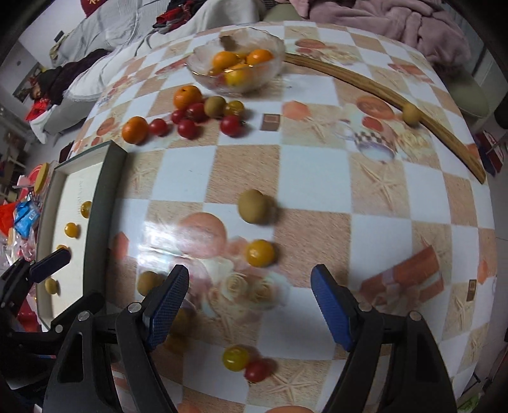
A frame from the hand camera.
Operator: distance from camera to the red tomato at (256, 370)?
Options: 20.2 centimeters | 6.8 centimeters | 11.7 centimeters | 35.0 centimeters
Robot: 11.7 centimeters
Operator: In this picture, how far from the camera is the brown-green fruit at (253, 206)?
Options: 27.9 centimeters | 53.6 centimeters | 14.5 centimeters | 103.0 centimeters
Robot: 14.5 centimeters
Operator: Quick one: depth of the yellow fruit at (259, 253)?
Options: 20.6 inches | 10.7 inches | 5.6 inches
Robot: 5.6 inches
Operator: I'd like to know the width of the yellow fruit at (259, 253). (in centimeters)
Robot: 2.2 centimeters
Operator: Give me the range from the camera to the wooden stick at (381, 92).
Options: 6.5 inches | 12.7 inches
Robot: 6.5 inches
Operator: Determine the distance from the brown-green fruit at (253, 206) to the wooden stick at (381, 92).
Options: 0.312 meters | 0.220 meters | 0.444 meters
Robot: 0.220 meters
